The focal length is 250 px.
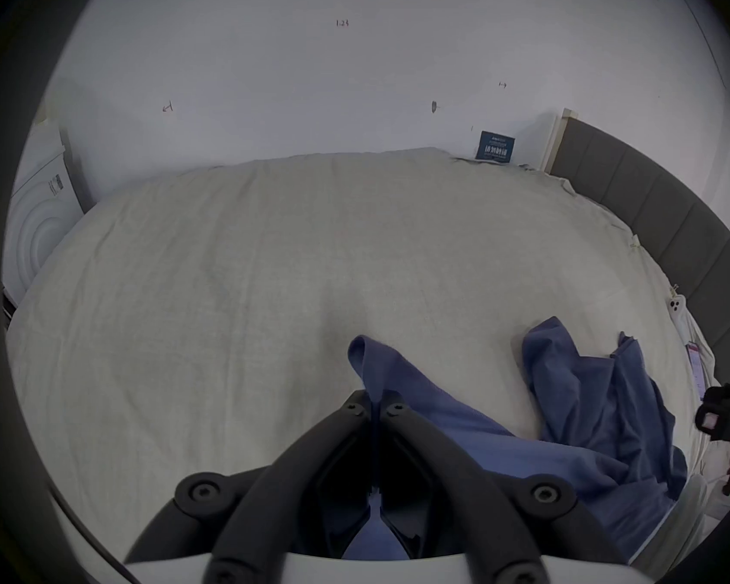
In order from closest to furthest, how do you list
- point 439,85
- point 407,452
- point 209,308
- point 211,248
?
point 407,452 < point 209,308 < point 211,248 < point 439,85

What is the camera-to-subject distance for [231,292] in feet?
0.95

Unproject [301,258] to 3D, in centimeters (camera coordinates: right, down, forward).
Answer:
(-9.2, -4.8, 34.1)

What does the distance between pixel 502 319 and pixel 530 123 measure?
3.300 feet

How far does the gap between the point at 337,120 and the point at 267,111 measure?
24.5 centimetres

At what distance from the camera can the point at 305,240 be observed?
1.212 feet

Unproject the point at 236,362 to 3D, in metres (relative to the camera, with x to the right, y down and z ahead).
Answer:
(-0.137, 0.075, 0.231)

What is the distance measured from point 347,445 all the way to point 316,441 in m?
0.01

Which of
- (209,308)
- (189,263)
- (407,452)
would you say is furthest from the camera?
(189,263)

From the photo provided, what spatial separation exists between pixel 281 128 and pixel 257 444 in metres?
0.89

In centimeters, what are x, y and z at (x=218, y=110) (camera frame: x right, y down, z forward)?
(-51.3, -61.6, 58.9)

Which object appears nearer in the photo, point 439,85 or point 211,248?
point 211,248

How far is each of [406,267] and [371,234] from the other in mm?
90

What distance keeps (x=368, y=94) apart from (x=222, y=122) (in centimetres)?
51.2

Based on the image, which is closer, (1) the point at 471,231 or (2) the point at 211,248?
(2) the point at 211,248

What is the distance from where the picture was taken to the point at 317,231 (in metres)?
0.39

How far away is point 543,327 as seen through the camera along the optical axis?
246 mm

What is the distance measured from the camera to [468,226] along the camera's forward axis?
0.42 metres

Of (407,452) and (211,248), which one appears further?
(211,248)

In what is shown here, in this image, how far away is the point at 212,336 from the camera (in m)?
0.25

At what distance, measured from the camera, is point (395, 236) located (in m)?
0.39

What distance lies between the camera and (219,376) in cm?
21.9

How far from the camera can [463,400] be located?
21.7cm
